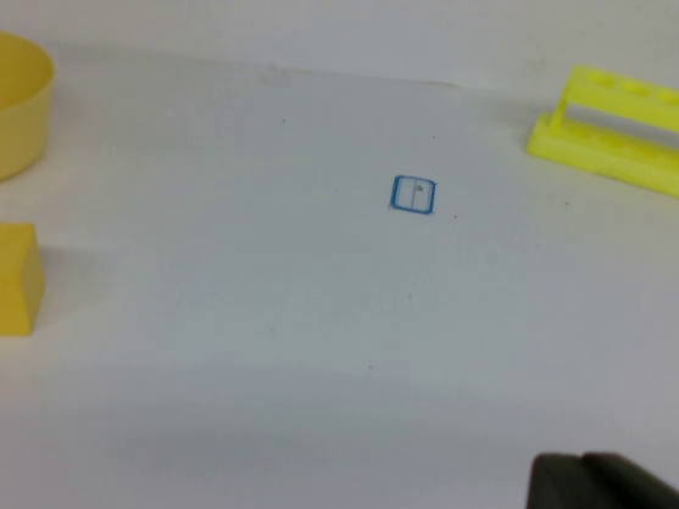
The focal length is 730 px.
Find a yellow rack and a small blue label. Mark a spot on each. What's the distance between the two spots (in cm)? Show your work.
Yellow rack: at (646, 163), depth ≈ 47.2 cm
Small blue label: at (412, 191), depth ≈ 45.1 cm
Difference across the image ≈ 15.3 cm
Depth difference = 47.2 - 45.1 = 2.1 cm
Straight-line distance = √(difference across the image² + depth difference²) = √(15.3² + 2.1²) = 15.4 cm
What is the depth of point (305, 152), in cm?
47.6
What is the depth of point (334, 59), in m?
0.562
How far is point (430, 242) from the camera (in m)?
0.414
